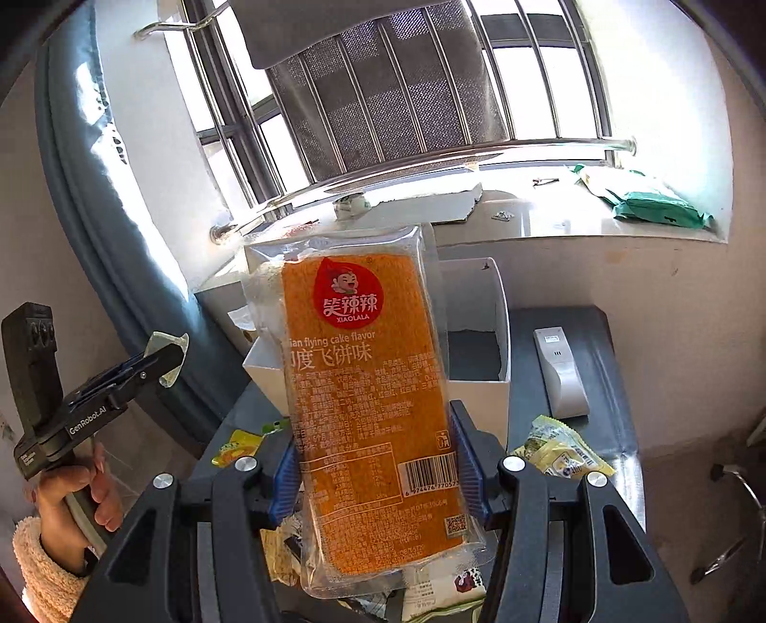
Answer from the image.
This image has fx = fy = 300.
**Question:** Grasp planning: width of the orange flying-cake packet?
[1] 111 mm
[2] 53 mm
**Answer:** 2

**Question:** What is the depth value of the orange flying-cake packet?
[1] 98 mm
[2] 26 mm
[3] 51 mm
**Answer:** 1

